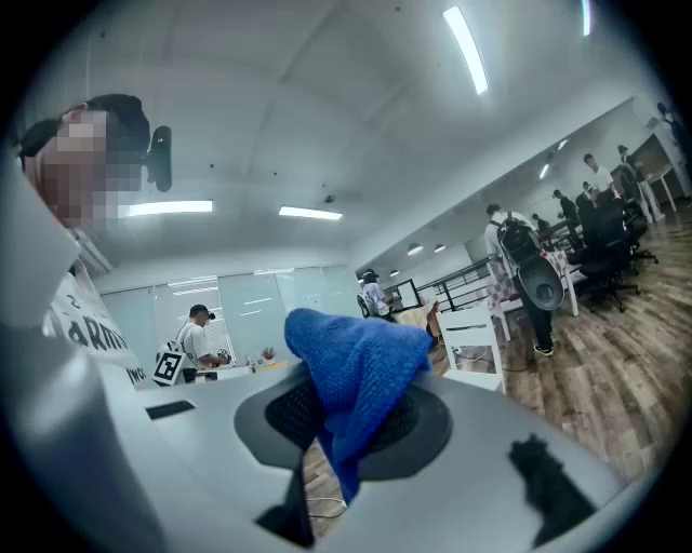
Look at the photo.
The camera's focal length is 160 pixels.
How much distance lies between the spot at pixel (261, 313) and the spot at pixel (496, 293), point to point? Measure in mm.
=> 3530
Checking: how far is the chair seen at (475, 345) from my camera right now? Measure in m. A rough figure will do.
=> 0.78
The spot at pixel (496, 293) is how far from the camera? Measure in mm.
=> 1489
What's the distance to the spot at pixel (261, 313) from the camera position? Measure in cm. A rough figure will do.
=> 268
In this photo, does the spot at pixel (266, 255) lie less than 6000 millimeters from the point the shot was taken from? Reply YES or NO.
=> YES
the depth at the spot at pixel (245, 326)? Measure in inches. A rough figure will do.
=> 96
